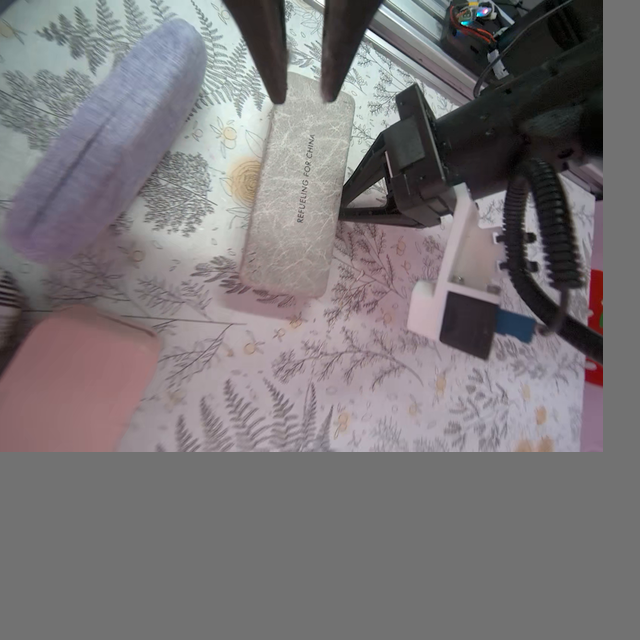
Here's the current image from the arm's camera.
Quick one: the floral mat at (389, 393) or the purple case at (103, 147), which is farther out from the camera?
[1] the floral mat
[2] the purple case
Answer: [1] the floral mat
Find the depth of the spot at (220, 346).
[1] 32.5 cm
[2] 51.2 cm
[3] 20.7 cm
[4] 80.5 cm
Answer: [3] 20.7 cm
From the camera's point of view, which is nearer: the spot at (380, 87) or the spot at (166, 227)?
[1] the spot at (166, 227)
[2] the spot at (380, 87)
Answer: [1] the spot at (166, 227)
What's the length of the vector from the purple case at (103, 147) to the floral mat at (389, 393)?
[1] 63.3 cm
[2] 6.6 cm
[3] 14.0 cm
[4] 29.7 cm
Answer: [4] 29.7 cm
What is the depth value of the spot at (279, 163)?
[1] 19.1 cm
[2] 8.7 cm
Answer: [1] 19.1 cm
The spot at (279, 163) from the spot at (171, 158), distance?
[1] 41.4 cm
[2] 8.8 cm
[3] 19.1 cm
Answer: [2] 8.8 cm
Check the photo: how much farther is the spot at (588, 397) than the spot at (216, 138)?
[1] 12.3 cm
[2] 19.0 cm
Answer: [1] 12.3 cm
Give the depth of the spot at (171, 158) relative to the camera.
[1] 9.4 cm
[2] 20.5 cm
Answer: [2] 20.5 cm
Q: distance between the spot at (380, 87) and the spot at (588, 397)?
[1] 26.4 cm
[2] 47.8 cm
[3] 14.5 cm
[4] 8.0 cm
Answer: [2] 47.8 cm
